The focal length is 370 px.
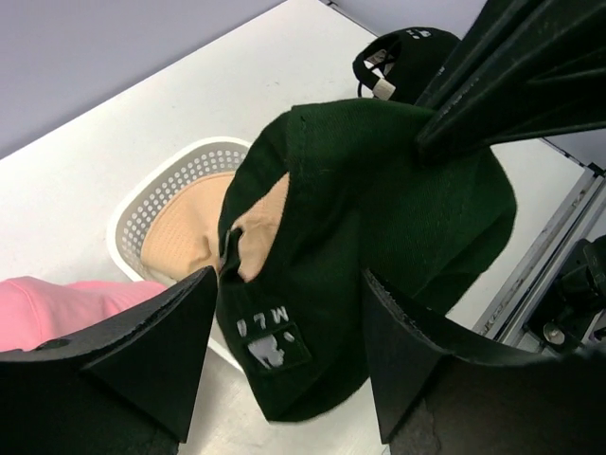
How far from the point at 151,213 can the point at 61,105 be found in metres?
0.29

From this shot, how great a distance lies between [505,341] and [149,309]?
0.53m

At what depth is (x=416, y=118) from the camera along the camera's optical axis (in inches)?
4.86

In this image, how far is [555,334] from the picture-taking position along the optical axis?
1.670 feet

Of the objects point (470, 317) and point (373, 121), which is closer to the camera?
point (373, 121)

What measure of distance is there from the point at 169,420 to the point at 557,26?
140mm

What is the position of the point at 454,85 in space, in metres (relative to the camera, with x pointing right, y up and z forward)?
(0.049, 0.046, 0.118)

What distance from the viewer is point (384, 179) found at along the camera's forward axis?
13.0 cm

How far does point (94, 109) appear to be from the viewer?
649 millimetres

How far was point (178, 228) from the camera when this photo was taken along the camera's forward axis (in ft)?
1.57

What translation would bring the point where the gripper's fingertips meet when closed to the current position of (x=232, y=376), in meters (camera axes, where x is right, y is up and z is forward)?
(-0.081, -0.165, 0.316)

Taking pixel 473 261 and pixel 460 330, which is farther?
pixel 473 261

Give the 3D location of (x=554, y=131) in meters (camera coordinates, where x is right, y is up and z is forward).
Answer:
(0.087, 0.034, 0.126)

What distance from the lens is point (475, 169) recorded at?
13.4cm

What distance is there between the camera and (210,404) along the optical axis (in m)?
0.45

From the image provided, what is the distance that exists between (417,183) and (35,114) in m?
0.69

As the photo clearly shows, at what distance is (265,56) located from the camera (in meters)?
0.74

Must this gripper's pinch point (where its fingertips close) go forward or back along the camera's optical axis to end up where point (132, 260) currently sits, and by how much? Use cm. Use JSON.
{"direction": "forward", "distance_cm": 31.6}

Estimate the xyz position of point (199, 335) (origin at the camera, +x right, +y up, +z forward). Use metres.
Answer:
(-0.032, -0.032, 0.116)

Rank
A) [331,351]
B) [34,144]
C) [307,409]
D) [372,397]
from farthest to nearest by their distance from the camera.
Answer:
[34,144] > [307,409] > [331,351] > [372,397]

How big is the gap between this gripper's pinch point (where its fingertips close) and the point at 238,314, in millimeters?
27

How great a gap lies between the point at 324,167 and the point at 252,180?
0.119 feet

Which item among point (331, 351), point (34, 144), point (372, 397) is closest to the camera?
point (372, 397)

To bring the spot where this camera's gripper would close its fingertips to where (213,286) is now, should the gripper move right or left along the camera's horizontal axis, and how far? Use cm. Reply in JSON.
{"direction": "left", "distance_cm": 2.7}

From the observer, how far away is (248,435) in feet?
1.43

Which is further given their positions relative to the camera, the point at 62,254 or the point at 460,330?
the point at 62,254

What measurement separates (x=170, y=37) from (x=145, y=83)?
0.327ft
